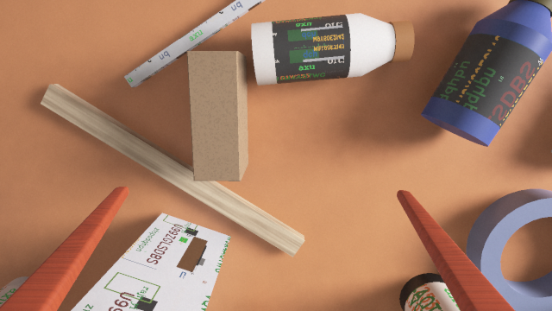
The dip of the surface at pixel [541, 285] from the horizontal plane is 90°.
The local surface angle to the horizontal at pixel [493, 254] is 0°.
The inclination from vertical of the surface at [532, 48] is 83°.
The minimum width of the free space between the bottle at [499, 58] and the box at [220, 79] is 141 mm.
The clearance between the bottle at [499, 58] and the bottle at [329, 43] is 31 mm.
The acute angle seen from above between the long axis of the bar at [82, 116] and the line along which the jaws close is 32°.
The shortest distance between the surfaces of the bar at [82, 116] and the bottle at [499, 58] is 147 mm.
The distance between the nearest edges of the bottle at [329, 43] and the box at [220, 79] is 9 mm.
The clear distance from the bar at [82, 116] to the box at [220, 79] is 11 mm.
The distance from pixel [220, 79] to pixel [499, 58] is 192 mm.
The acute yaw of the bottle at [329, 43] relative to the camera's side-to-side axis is 5°.
